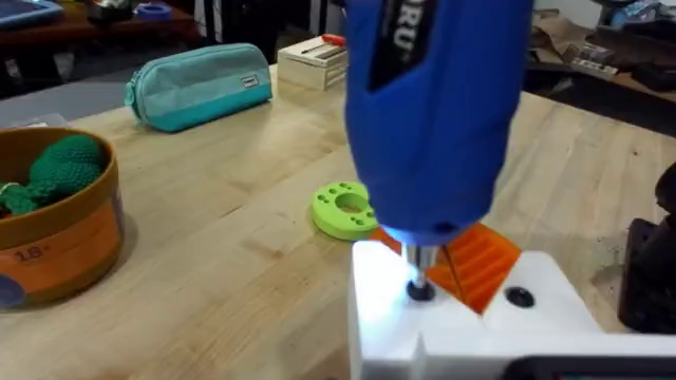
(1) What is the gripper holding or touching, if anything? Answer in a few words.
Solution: Unclear; no gripper fingers are plainly visible.
(2) When you look at this photo, can you tell me which of the two, pixel [167, 129] or the orange bucket seen at [53, 227], is positioned farther away from the camera that took it?
Solution: pixel [167, 129]
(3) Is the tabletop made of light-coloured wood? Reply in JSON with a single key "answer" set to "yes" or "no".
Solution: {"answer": "yes"}
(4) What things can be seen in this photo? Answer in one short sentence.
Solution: A blue power tool, a teal zip pouch, a green ring with holes, an orange ridged piece, a white part with dark screws, a small wooden box and an orange-brown tub with a green knitted item are on or above a wooden table.
